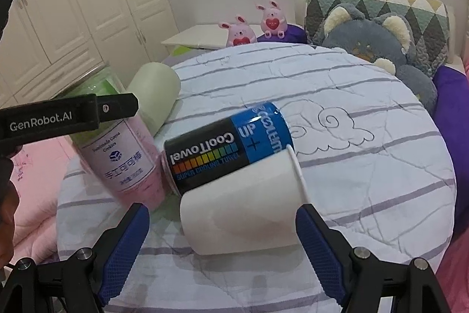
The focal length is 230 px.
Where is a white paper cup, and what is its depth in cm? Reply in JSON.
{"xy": [245, 210], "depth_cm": 13.9}
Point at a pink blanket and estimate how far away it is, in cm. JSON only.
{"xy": [41, 165], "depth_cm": 69.7}
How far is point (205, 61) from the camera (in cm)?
46.8
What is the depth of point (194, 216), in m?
0.151
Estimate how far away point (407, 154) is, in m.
0.189
